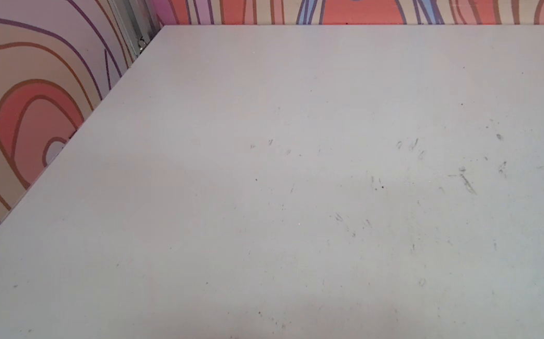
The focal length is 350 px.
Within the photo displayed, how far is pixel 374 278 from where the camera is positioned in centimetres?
18.2

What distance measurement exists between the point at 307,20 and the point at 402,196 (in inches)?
11.22

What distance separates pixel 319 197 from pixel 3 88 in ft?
0.952

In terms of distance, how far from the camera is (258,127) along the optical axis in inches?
11.28

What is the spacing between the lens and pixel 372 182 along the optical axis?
9.07 inches

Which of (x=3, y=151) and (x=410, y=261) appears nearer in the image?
(x=410, y=261)

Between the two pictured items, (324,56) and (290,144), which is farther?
(324,56)

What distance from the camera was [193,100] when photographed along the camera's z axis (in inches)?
12.78

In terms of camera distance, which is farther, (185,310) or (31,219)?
(31,219)

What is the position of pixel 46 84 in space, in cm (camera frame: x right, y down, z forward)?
(-21.9, -7.5, 36.2)

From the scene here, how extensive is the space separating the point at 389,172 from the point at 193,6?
1.123ft

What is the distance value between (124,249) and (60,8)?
0.914 feet

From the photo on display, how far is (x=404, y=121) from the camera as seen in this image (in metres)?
0.269

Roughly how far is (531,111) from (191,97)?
0.277 m

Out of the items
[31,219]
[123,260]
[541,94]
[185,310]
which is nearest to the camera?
[185,310]

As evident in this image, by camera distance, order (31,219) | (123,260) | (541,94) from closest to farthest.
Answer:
(123,260) → (31,219) → (541,94)

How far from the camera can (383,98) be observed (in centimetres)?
29.3

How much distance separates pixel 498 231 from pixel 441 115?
10.5cm

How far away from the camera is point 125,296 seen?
0.194m

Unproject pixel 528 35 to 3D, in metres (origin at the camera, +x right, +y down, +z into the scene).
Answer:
(0.241, -0.116, 0.331)

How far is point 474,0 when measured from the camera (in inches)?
15.01

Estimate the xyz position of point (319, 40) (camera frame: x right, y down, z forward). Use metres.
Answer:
(0.049, -0.121, 0.370)

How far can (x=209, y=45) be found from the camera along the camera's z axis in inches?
15.43
